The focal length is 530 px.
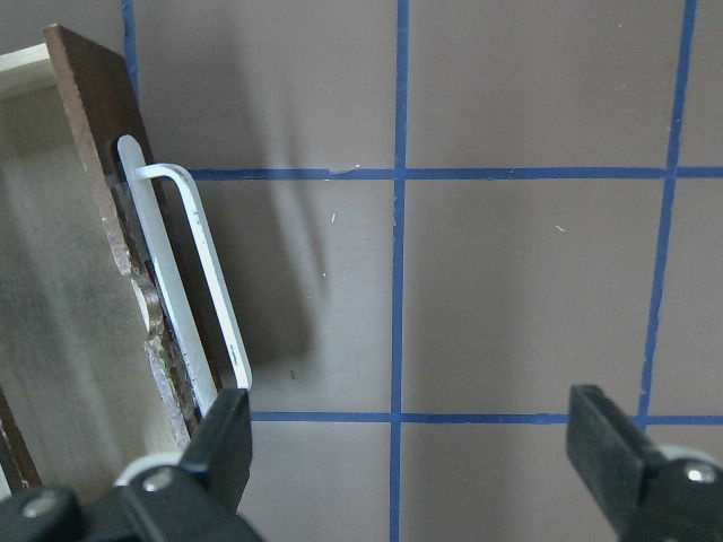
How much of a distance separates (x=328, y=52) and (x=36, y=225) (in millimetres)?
264

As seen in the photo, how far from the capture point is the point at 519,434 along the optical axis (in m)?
0.518

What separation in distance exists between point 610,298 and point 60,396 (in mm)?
468

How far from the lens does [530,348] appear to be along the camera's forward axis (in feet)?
1.639

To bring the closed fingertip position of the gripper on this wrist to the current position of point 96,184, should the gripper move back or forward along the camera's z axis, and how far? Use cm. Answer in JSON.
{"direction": "forward", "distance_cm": 13.7}

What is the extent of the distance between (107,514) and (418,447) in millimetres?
457

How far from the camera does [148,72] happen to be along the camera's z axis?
1.510 feet

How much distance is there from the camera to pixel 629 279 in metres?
0.483

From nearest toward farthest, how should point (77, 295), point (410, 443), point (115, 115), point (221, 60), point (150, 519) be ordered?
point (150, 519) → point (115, 115) → point (77, 295) → point (221, 60) → point (410, 443)

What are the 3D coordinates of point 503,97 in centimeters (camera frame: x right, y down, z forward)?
(11.4, -14.7, 45.4)

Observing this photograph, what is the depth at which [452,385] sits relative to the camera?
1.673 ft

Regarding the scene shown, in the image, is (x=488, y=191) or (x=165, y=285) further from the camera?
(x=488, y=191)

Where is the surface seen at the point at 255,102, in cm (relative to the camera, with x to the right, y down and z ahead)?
(-10.0, -14.6, 46.2)

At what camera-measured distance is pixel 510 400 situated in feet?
1.676

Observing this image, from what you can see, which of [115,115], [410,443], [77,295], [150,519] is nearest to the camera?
[150,519]

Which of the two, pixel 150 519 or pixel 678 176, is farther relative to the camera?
pixel 678 176

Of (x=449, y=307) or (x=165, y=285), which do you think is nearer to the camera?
(x=165, y=285)

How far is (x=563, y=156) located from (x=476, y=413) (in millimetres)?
254

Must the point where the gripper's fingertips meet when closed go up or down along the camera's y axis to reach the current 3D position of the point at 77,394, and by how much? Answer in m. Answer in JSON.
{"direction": "down", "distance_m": 0.055}

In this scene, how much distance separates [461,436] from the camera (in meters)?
0.521

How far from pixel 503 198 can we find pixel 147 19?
1.130 ft

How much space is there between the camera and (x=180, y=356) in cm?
33.4

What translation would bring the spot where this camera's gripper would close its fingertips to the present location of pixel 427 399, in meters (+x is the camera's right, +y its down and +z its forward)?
(0.044, 0.088, 0.354)

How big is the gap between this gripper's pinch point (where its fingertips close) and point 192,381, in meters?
0.222

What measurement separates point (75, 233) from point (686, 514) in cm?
39.1

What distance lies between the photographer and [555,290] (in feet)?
1.599

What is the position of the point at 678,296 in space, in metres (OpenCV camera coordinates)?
(0.282, 0.025, 0.484)
